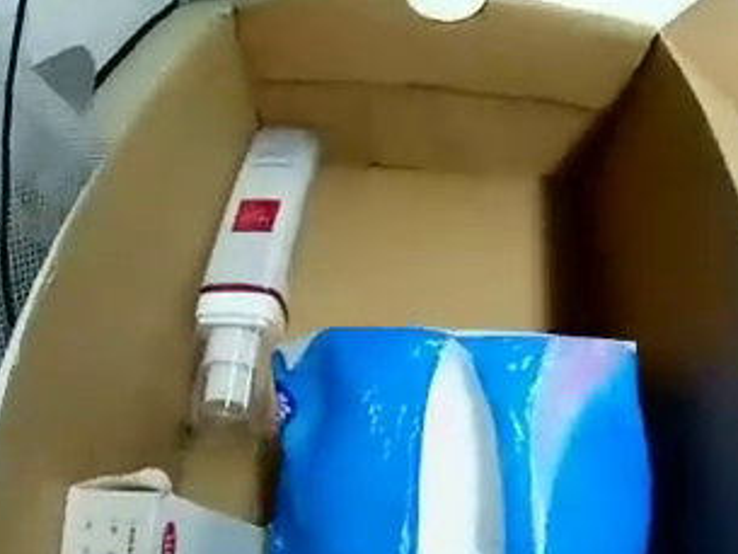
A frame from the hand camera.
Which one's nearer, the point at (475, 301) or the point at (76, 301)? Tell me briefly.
I'd say the point at (76, 301).

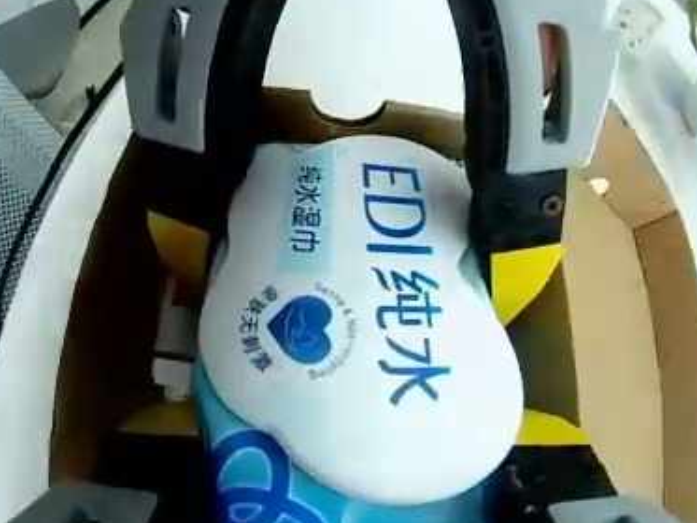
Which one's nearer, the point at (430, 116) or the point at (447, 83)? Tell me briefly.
I'd say the point at (430, 116).

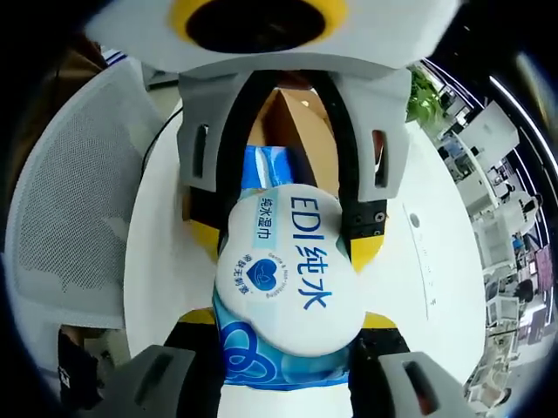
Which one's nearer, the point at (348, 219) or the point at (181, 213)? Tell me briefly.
I'd say the point at (348, 219).

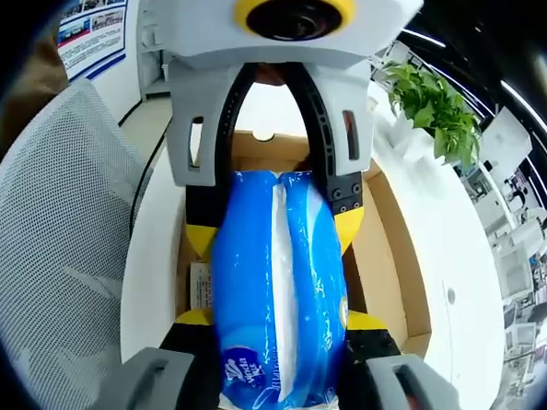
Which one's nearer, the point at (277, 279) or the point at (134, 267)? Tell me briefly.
I'd say the point at (277, 279).

